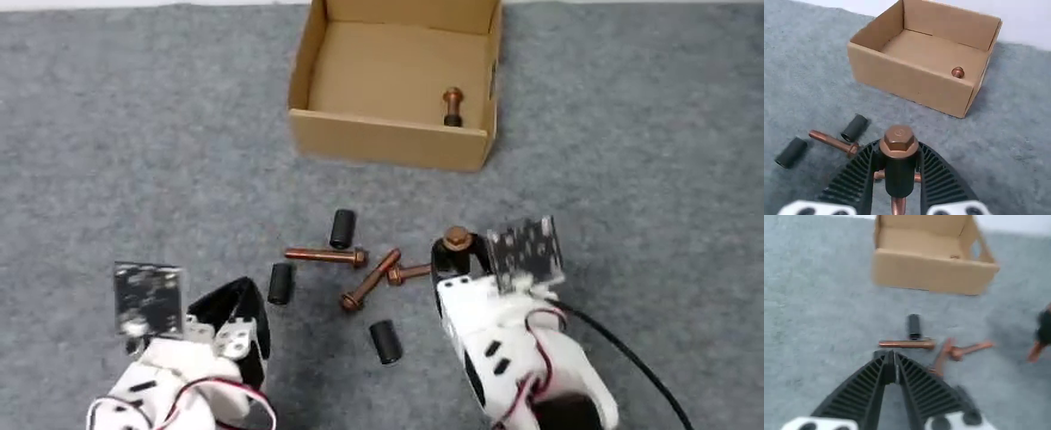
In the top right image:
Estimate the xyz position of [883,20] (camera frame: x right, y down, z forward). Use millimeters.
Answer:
(-38, -149, 359)

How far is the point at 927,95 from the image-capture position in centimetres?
28.0

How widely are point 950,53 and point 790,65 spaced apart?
11.23 inches

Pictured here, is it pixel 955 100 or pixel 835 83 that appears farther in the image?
pixel 835 83

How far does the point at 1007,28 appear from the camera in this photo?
0.413 m

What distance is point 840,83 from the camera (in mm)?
329

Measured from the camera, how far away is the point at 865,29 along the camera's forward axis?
0.319 meters

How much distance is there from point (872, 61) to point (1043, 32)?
343 mm

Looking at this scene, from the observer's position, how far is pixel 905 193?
0.429 ft

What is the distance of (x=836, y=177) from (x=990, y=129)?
24.0 cm

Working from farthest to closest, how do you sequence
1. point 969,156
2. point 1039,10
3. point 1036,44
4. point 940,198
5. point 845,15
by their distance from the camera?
point 845,15 → point 1036,44 → point 1039,10 → point 969,156 → point 940,198

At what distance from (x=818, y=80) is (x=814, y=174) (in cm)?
15.7

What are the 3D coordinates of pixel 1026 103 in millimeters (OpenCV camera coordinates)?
(185, -3, 312)

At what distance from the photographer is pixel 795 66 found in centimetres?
34.9

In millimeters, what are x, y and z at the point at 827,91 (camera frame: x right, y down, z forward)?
(-119, -20, 316)

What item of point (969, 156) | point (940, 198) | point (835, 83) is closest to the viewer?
point (940, 198)

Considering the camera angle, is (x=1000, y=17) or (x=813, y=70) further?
(x=1000, y=17)

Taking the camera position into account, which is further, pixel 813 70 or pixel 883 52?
pixel 883 52

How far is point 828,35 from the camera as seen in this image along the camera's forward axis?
0.411 m

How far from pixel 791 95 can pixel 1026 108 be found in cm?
35.3

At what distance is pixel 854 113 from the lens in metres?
0.292

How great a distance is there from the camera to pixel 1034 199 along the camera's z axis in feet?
0.734

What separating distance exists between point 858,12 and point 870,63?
26.2 centimetres
